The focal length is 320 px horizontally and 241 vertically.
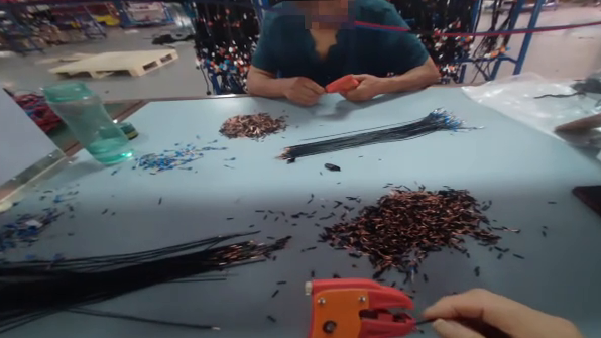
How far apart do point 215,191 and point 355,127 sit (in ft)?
1.10

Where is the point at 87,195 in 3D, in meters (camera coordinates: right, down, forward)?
(-0.334, 0.056, 0.544)

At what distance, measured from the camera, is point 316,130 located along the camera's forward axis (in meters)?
0.67

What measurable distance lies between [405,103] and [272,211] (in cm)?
51.7

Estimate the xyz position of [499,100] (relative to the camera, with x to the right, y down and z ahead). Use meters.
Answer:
(0.473, -0.216, 0.709)

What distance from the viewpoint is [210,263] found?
373 mm

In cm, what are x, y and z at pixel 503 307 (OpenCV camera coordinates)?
(12.2, 11.0, 18.0)

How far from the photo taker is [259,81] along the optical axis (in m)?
0.84

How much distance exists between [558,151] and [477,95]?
31.6cm

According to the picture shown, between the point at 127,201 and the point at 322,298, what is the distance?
0.42 meters

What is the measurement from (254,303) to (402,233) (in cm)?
19.3

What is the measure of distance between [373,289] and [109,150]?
603 millimetres

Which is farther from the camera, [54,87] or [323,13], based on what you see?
[323,13]

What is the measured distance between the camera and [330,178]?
0.51m

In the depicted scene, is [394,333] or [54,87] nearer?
[394,333]

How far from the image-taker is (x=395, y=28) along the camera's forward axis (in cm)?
79.9

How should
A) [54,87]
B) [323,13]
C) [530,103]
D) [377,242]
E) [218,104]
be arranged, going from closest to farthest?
[377,242] < [54,87] < [530,103] < [323,13] < [218,104]

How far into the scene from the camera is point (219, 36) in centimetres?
191.0

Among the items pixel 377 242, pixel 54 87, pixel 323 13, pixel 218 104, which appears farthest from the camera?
pixel 218 104

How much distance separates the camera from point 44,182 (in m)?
0.60

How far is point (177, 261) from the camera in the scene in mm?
379

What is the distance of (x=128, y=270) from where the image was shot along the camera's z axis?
376 mm

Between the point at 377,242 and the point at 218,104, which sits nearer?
the point at 377,242
